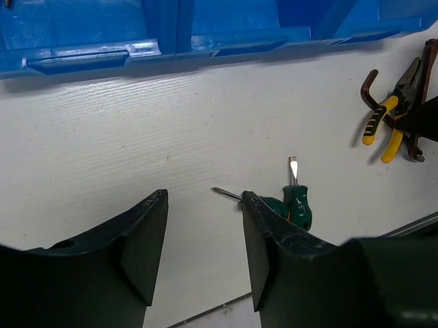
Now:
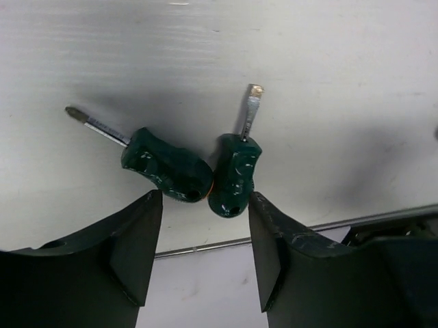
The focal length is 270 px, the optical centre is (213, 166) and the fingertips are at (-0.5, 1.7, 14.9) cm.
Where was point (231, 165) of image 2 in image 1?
[294, 198]
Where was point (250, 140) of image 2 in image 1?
[299, 185]
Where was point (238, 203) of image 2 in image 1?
[305, 220]
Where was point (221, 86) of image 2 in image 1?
[276, 162]
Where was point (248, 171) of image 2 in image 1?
[304, 200]
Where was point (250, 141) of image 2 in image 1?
[299, 185]
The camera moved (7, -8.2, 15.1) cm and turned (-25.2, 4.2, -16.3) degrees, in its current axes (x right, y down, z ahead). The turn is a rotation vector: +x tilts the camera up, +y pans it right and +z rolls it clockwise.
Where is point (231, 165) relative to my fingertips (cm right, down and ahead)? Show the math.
Same point in image 1: (294, 198)
Lens distortion: small
With the camera's turn undone = (294, 198) rotated by (25.2, -4.2, 16.3) degrees = (280, 98)
Disparity in y = 98 - 165 = -67 px
Pixels from centre = 98 - 166 = -68 px
Depth = (focal length * move down - pixels from centre * move ahead) / disparity = (270 * (-8.2) - (-68) * 15.1) / (-67) = (-2214 - (-1026.8)) / (-67) = -1187.2 / (-67) = 17.7 cm
Right of the camera = (x - centre x) * depth / focal length = (231 - 213) * 17.7 / 270 = 1.2 cm
Down from the camera = (y - centre y) * depth / focal length = (165 - 166) * 17.7 / 270 = -0.1 cm
From the fingertips = (right, down, depth) - fingertips = (1.2, -0.1, 17.7) - (-0.5, 1.7, 14.9) = (1.7, -1.8, 2.8) cm
Is that point where the fingertips would close? no
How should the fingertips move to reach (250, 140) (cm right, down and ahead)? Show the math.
Same point in image 1: (299, 185)
Lens distortion: small
With the camera's turn undone = (299, 185) rotated by (25.2, -4.2, 16.3) degrees = (290, 86)
Disparity in y = 86 - 140 = -54 px
Pixels from centre = 86 - 166 = -80 px
Depth = (focal length * move down - pixels from centre * move ahead) / disparity = (270 * (-8.2) - (-80) * 15.1) / (-54) = (-2214 - (-1208)) / (-54) = -1006 / (-54) = 18.6 cm
Right of the camera = (x - centre x) * depth / focal length = (250 - 213) * 18.6 / 270 = 2.5 cm
Down from the camera = (y - centre y) * depth / focal length = (140 - 166) * 18.6 / 270 = -1.8 cm
From the fingertips = (right, down, depth) - fingertips = (2.5, -1.8, 18.6) - (-0.5, 1.7, 14.9) = (3.0, -3.5, 3.7) cm
Is that point where the fingertips would close? no
